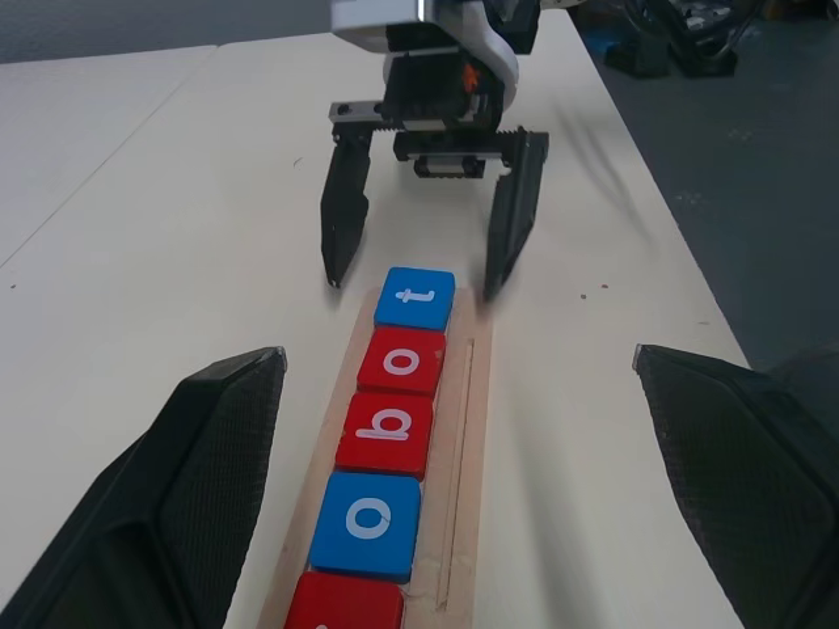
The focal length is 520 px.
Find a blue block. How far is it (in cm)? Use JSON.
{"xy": [365, 531], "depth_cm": 15.7}
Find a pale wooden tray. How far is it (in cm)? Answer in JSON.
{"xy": [441, 589], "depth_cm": 14.8}
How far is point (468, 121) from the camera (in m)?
0.220
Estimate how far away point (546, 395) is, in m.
0.199
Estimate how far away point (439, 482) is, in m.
0.172
